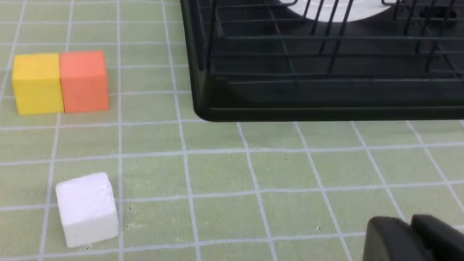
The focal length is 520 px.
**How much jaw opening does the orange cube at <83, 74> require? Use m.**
0.035 metres

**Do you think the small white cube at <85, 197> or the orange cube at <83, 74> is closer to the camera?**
The small white cube

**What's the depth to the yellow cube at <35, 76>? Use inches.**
16.1 inches

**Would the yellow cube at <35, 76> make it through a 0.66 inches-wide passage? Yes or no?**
No

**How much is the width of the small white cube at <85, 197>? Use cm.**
3.3 centimetres

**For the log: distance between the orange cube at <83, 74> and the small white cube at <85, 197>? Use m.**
0.126 metres

